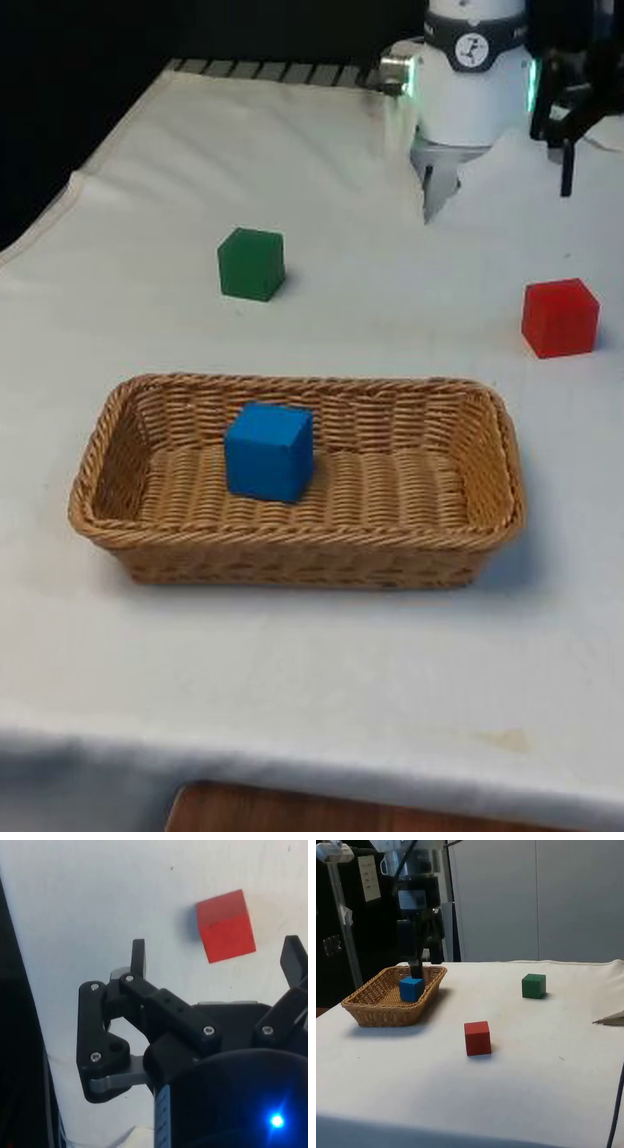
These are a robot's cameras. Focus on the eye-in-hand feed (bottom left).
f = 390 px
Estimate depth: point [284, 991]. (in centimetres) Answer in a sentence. As far as I can tell, point [284, 991] is 49.6 centimetres from the camera.
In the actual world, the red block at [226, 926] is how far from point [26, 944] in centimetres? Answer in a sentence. The real-world distance between the red block at [226, 926] and point [26, 944] is approximately 24.1 centimetres.
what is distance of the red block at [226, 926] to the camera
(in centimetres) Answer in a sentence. Measured from the camera, the red block at [226, 926] is 38.2 centimetres away.
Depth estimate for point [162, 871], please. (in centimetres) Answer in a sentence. Point [162, 871] appears at a camera distance of 40.3 centimetres.
